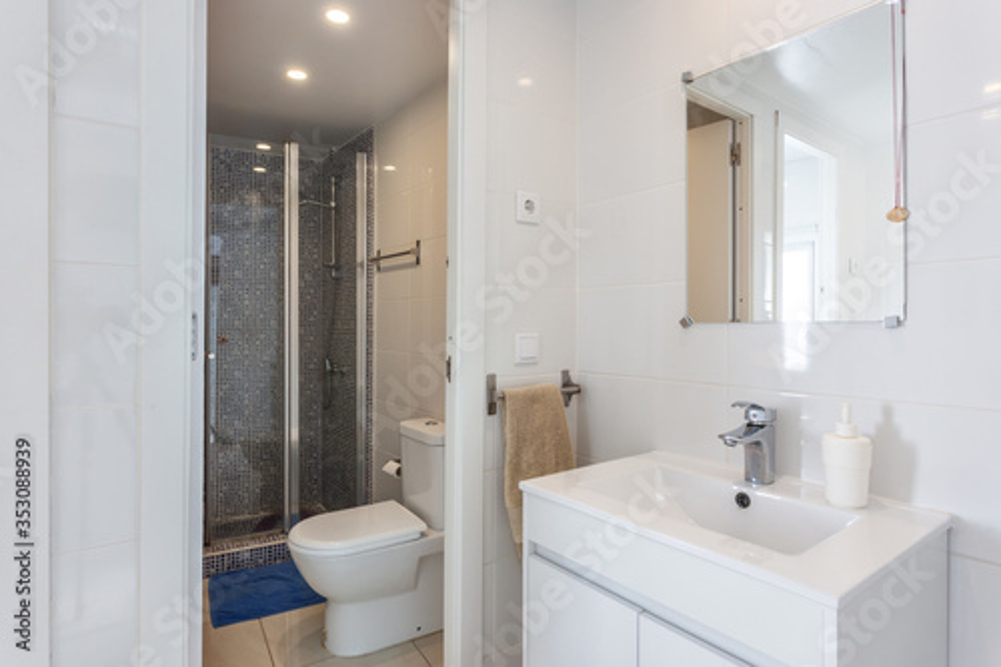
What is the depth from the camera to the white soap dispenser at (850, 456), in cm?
95.8
